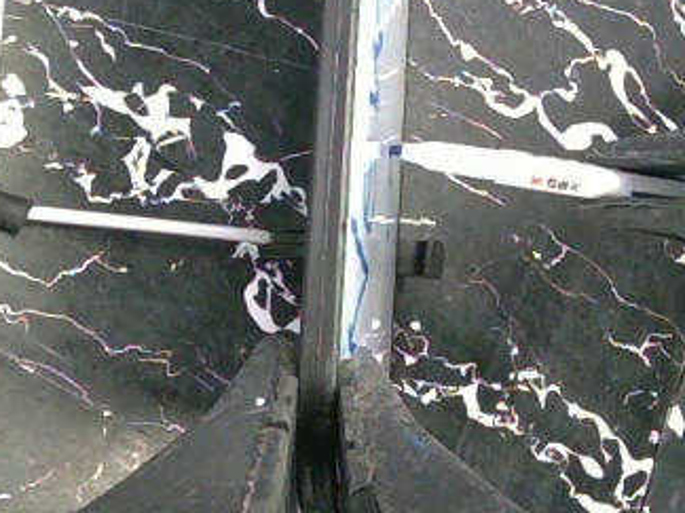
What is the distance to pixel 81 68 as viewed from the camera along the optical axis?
30.7 centimetres

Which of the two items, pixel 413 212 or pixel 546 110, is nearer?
pixel 413 212

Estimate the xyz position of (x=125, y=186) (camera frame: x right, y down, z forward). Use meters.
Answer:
(-0.074, -0.024, 0.310)

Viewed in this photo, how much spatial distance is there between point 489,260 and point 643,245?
0.314 ft

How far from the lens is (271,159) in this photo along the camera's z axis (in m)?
0.340

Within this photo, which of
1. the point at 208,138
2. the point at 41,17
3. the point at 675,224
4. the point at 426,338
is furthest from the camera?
the point at 426,338

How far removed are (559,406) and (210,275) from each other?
0.170 m

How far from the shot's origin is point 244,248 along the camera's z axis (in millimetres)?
330

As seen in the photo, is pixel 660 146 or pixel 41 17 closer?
pixel 660 146

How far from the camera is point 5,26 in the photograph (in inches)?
11.63

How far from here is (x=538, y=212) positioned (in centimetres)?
40.6

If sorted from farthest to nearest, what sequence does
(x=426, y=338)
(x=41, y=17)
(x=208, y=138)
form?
(x=426, y=338) → (x=208, y=138) → (x=41, y=17)

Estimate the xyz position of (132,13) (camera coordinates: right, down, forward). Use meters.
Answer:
(-0.074, -0.085, 0.318)

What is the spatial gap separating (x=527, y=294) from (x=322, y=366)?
0.925 feet

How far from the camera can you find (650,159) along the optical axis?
252 mm

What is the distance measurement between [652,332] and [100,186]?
10.52 inches

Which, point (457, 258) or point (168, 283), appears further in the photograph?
point (457, 258)

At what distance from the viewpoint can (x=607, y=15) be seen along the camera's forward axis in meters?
0.444

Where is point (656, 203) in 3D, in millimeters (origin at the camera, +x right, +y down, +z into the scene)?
(87, -15, 253)

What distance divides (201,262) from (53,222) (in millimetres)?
53

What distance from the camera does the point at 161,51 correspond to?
32.2 cm

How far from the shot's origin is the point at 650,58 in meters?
0.457

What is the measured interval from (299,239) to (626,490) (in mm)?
196
